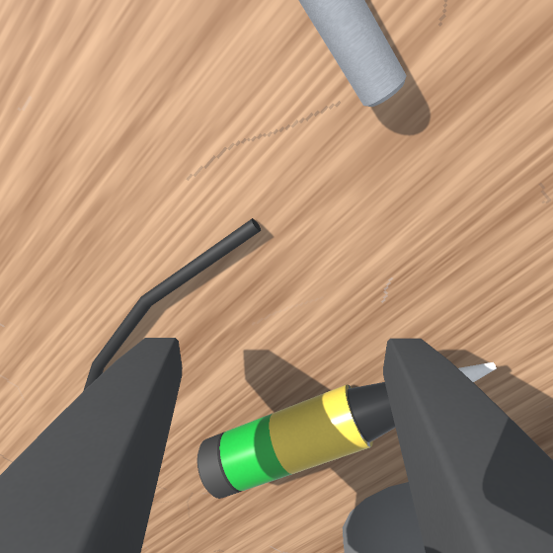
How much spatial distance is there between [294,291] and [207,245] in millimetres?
26

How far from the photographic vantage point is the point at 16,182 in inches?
4.15

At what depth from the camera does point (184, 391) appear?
13.9cm

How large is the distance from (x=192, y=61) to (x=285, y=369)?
85 mm

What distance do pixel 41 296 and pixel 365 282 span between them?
8.7 cm

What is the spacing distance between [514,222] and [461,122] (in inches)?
1.15

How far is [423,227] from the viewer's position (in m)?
0.110

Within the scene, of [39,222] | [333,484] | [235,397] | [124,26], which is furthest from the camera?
[333,484]

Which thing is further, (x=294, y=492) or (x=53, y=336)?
(x=294, y=492)

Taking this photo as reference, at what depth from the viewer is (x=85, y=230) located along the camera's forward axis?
0.366 ft

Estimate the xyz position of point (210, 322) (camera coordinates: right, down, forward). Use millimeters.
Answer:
(-18, 13, 125)

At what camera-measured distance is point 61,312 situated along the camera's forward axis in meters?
0.124

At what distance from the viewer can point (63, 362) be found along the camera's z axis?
0.134 m

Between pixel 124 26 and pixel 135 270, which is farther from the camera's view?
pixel 135 270

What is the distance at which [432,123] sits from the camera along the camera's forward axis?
0.097 m

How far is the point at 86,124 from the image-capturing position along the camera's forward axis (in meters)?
0.099

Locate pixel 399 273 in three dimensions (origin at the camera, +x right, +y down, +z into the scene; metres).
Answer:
(0.032, -0.001, 0.116)

